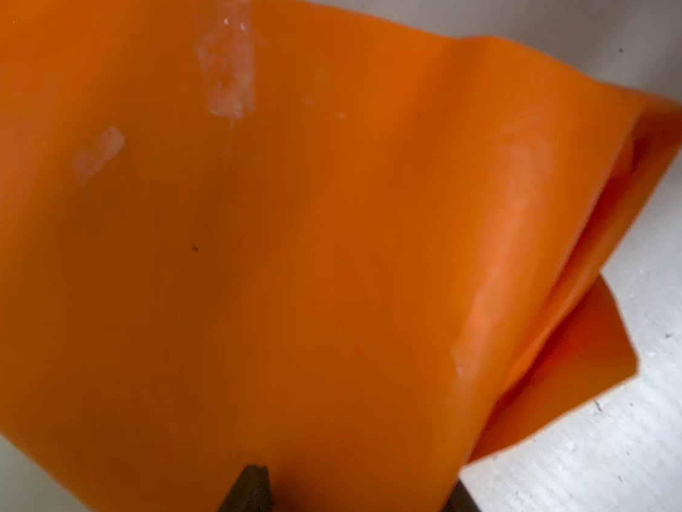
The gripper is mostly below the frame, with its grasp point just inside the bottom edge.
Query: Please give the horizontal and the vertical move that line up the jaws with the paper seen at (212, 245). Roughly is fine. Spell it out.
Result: Four centimetres to the left, four centimetres up.
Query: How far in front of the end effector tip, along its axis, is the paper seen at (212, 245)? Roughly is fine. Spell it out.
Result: Four centimetres.
